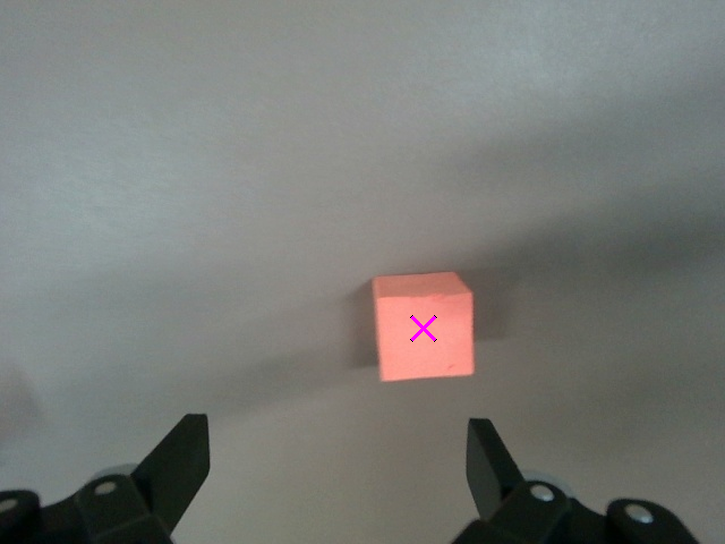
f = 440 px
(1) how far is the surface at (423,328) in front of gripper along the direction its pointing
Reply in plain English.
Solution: Around 0.127 metres to go.
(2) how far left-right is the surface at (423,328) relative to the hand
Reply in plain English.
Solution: Around 0.048 metres right.
